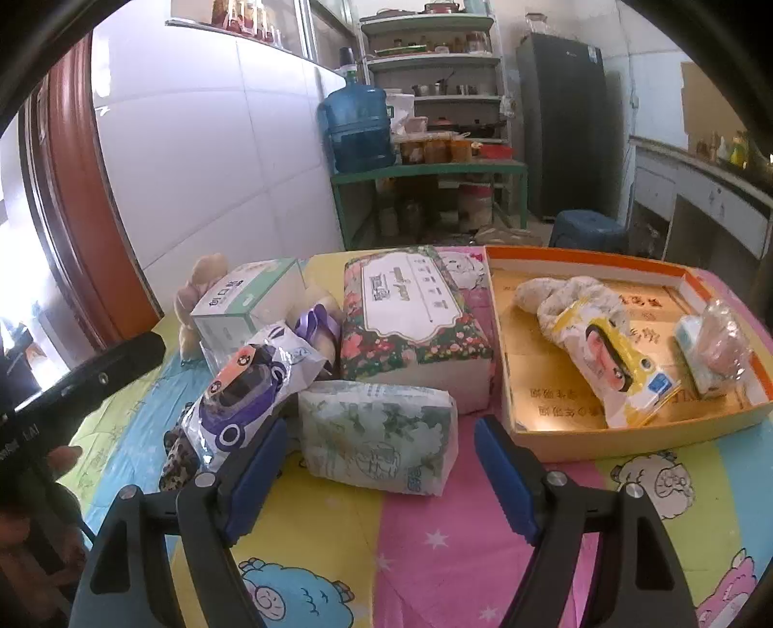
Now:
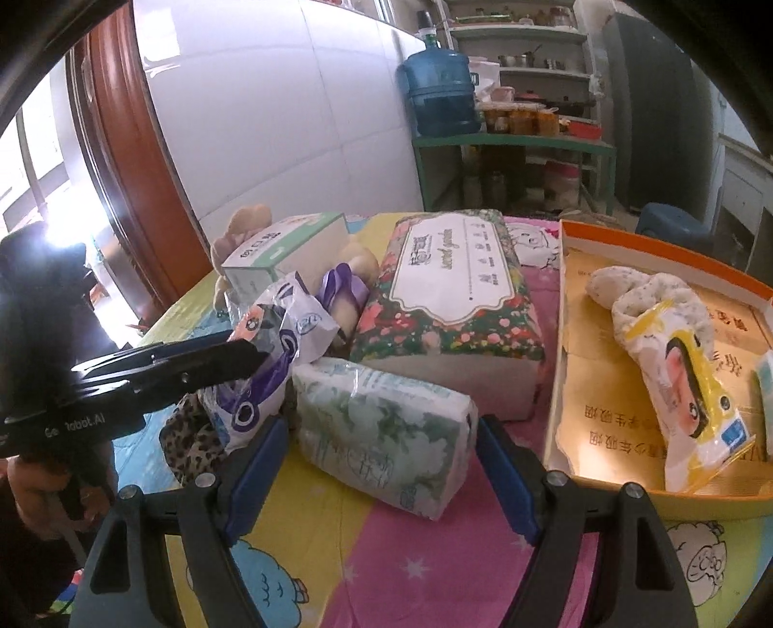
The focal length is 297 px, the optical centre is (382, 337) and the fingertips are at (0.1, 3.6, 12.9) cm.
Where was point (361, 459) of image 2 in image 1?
[368, 460]
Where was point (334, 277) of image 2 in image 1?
[313, 317]
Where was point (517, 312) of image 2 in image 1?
[467, 326]
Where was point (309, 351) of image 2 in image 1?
[299, 380]
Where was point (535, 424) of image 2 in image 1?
[493, 410]
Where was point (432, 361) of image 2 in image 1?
[412, 371]
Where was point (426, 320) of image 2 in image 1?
[401, 341]
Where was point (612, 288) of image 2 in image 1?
[535, 296]
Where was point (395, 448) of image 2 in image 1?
[400, 441]
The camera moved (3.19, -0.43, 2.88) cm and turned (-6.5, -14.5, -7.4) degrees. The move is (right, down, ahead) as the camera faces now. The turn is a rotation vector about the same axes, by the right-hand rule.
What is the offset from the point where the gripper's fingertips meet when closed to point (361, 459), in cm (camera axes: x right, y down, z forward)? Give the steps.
Same point in image 1: (368, 460)
Lens distortion: small
Corrected for the turn = (368, 460) rotated by (6.5, 14.5, 7.4) degrees = (430, 426)
Disparity in x = 430 − 361 = 69 px
Pixels from centre = 430 − 382 = 48 px
Depth = (focal length × move right − pixels from centre × move ahead) / disparity = (297 × 3.19 − 48 × 2.88) / 69 = (947.43 − 138.24) / 69 = 809.19 / 69 = 11.7 cm
Right of the camera ≈ -0.9 cm
Down from the camera ≈ 5.1 cm
From the fingertips = (right, down, depth) − fingertips = (-0.9, 5.1, 11.7) − (0.1, 3.6, 12.9) = (-1.0, 1.5, -1.2) cm
Would the fingertips close on that exact spot? maybe
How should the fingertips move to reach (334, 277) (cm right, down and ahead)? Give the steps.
Same point in image 1: (313, 317)
Lens distortion: small
Corrected for the turn = (313, 317) rotated by (6.5, 14.5, 7.4) degrees = (394, 280)
Disparity in x = 394 − 334 = 60 px
Pixels from centre = 394 − 382 = 12 px
Depth = (focal length × move right − pixels from centre × move ahead) / disparity = (297 × 3.19 − 12 × 2.88) / 60 = (947.43 − 34.56) / 60 = 912.87 / 60 = 15.2 cm
Right of the camera = (x − centre x) × depth / focal length = (334 − 382) × 15.2 / 297 = -2.5 cm
Down from the camera = (y − centre y) × depth / focal length = (277 − 337) × 15.2 / 297 = -3.1 cm
From the fingertips = (right, down, depth) − fingertips = (-2.5, -3.1, 15.2) − (0.1, 3.6, 12.9) = (-2.6, -6.7, 2.3) cm
Would the fingertips close on that exact spot? no
